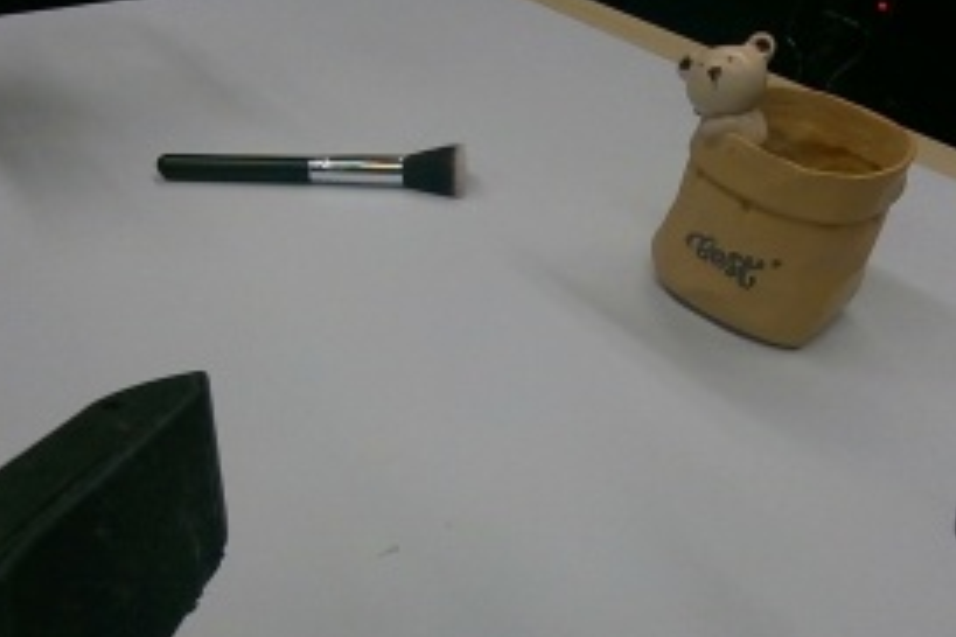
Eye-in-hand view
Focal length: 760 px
<question>what is distance between the tan pot seen at (765, 239) and the makeup brush seen at (425, 169)
Measure in millimetres. A rough figure will do. Answer in a sentence.</question>
<answer>The estimated distance from the makeup brush seen at (425, 169) to the tan pot seen at (765, 239) is 172 millimeters.</answer>
<question>I'm trying to figure out if the tan pot or the makeup brush seen at (425, 169) is closer to the camera. Which? Answer in a sentence.</question>
<answer>Looking at the tan pot and the makeup brush seen at (425, 169), what sits nearer the lens is the tan pot.</answer>
<question>open gripper how much for the tan pot (millimetres)? A rough figure will do. Answer in a sentence.</question>
<answer>The real-world width of the tan pot is close to 72 millimeters.</answer>
<question>Find the depth of the tiny bear. Measure in millimetres. A rough figure will do. Tell me briefly.</question>
<answer>The scene depth at the tiny bear is 258 millimeters.</answer>
